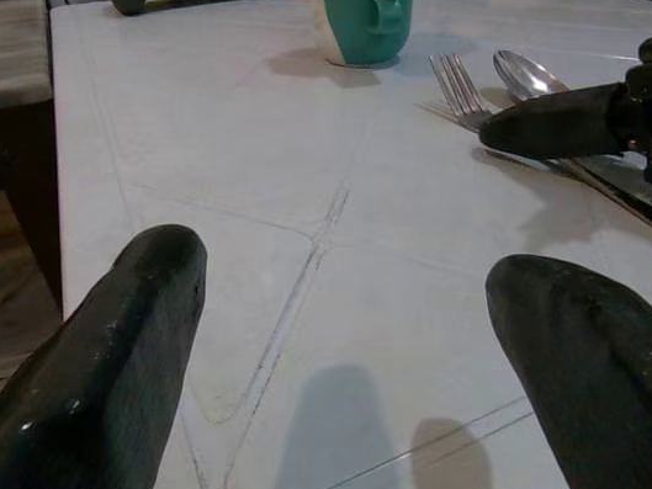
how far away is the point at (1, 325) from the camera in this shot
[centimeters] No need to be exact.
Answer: About 82 cm
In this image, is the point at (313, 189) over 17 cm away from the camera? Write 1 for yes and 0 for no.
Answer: 1
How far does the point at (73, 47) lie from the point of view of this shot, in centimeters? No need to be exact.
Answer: About 45 cm
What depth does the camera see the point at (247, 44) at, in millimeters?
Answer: About 425 mm
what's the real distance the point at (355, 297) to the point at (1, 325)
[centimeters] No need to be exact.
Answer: About 86 cm
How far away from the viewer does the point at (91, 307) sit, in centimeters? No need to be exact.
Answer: About 7 cm
